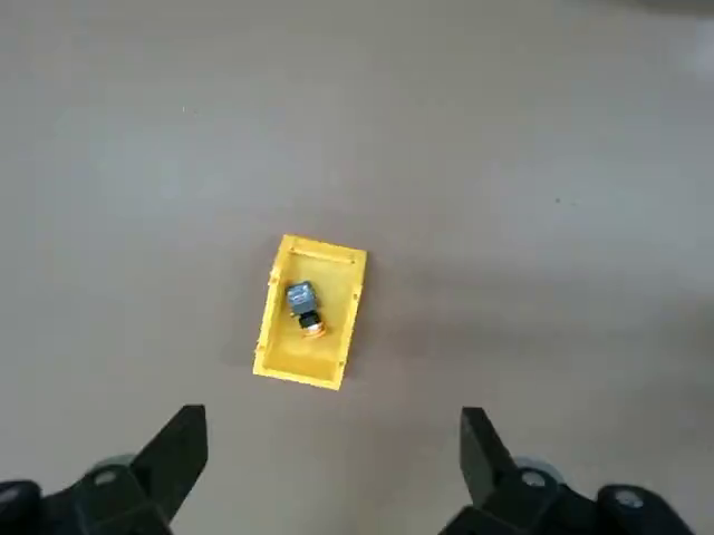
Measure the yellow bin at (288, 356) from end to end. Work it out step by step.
Actual size: about 18.5 cm
Opposite edges: (296, 381), (324, 242)
Apparent size = sqrt((324 - 296)^2 + (381 - 242)^2) = 142 px
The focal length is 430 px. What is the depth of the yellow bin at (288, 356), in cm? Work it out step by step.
Distance from the camera = focal length * actual size / apparent size = 430 * 18.5 / 142 = 56.0 cm
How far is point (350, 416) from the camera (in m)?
0.644
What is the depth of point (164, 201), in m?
0.597
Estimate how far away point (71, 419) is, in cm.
62.8
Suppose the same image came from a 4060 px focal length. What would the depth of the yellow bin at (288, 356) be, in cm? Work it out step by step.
Distance from the camera = focal length * actual size / apparent size = 4060 * 18.5 / 142 = 528.9 cm
